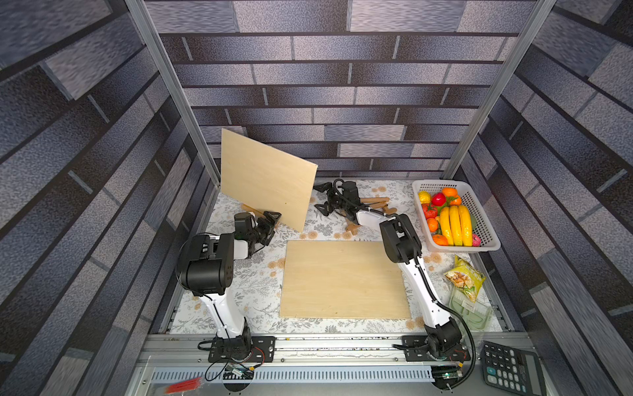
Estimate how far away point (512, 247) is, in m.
0.842
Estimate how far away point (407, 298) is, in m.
0.855
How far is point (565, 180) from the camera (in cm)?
65.3
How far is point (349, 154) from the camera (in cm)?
116.7
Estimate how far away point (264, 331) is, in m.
0.792
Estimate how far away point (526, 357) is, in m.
0.715
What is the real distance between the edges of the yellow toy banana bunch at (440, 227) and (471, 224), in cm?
10.8
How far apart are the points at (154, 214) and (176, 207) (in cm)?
13.1
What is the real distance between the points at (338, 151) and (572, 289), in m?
0.913
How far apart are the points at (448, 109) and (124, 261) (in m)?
1.259
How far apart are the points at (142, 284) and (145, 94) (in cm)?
60.3
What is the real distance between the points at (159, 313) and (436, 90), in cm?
131.3
